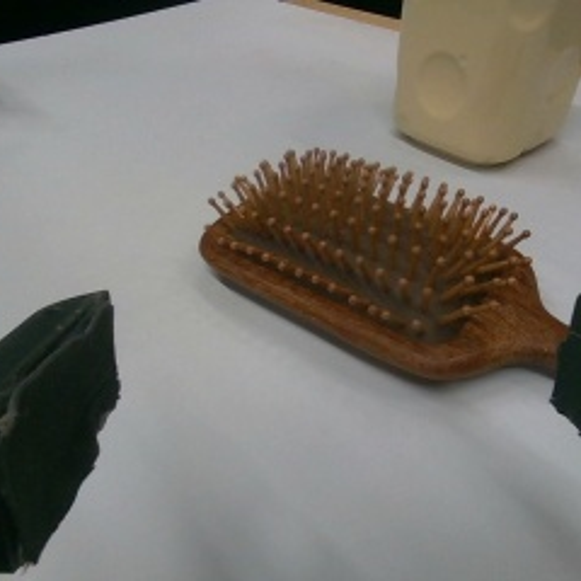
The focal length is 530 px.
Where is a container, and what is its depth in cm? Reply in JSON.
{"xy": [492, 54], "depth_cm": 25.0}
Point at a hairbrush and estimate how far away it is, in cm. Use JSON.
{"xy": [388, 260], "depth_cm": 19.0}
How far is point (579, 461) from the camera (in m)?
0.156
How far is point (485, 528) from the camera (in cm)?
14.2
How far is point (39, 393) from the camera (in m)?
0.068
